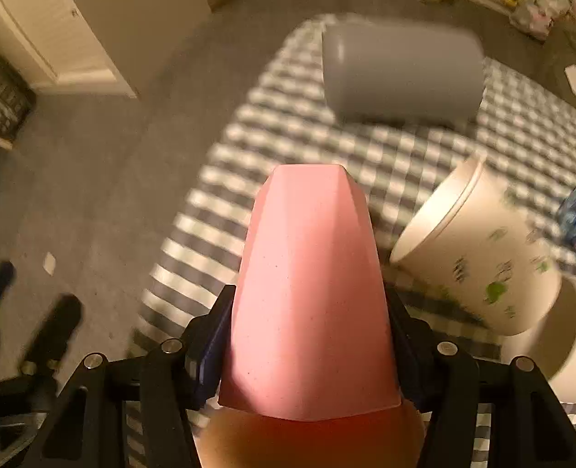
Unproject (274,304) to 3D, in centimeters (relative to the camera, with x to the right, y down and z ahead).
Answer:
(-0.5, 2.2, 8.7)

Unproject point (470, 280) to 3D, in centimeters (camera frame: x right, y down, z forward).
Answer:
(7.8, 2.1, 10.2)

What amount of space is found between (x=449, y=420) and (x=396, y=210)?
0.446 feet

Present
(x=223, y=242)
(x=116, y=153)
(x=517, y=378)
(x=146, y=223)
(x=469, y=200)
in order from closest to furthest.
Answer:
(x=517, y=378)
(x=469, y=200)
(x=223, y=242)
(x=146, y=223)
(x=116, y=153)

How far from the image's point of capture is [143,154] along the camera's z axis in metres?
0.83

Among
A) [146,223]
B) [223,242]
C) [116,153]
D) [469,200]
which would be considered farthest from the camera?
[116,153]

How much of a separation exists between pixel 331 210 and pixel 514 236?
83 mm

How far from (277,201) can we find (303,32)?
0.22 m

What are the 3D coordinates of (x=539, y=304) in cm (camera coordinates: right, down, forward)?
(11.7, 3.6, 9.1)

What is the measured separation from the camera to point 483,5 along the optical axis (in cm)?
93.8

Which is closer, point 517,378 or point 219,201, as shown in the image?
point 517,378

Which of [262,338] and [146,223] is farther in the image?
[146,223]

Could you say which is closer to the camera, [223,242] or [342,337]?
[342,337]

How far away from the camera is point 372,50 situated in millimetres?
130

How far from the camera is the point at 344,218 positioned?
99 millimetres

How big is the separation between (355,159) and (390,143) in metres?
0.03

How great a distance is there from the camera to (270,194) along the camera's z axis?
0.355ft

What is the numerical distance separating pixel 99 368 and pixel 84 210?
99.8 cm

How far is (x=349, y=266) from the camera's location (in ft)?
0.30

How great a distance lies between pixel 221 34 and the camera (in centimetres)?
97.8

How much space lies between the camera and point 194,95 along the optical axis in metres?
0.88

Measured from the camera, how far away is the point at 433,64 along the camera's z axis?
12.6 centimetres

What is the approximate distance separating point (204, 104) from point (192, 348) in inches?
37.13
